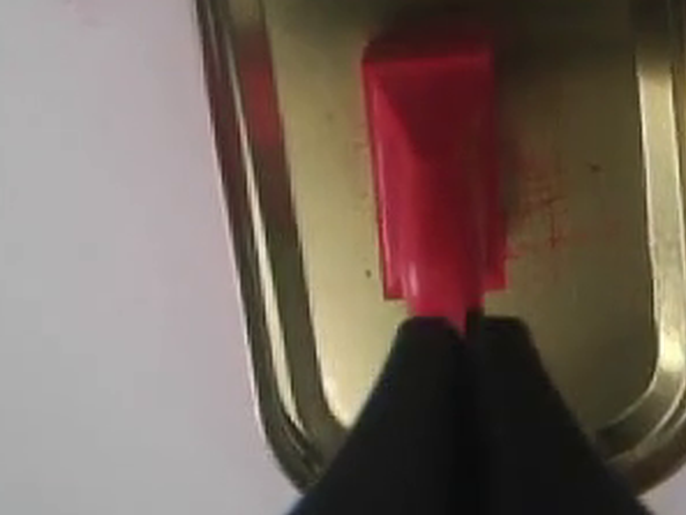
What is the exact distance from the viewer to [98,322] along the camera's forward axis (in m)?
0.22

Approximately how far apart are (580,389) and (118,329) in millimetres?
88

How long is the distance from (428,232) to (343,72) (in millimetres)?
39

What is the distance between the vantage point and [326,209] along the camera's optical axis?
0.21 m

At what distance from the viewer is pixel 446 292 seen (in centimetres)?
17.7

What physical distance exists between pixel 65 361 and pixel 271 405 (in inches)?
1.54

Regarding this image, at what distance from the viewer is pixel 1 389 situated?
0.739 ft

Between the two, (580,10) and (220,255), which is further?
(220,255)

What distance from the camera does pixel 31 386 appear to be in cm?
22.5

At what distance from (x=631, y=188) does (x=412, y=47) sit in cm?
5.0

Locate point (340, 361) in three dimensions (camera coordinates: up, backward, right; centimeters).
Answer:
(-1.9, -21.9, 0.0)

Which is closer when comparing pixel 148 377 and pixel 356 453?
pixel 356 453

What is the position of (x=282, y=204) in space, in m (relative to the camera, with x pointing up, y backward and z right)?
(0.010, -0.207, -0.011)

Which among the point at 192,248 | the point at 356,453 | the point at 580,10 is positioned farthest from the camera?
the point at 192,248

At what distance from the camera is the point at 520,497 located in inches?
3.31

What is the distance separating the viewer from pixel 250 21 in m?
0.19

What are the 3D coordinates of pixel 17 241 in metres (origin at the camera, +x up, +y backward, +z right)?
(0.004, -0.215, -0.059)

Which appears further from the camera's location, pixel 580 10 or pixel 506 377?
pixel 580 10

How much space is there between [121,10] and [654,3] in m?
0.09

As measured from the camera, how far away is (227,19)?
0.19 metres

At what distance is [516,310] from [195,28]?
79mm

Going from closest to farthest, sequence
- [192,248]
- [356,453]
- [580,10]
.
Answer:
[356,453]
[580,10]
[192,248]

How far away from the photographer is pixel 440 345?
108 millimetres
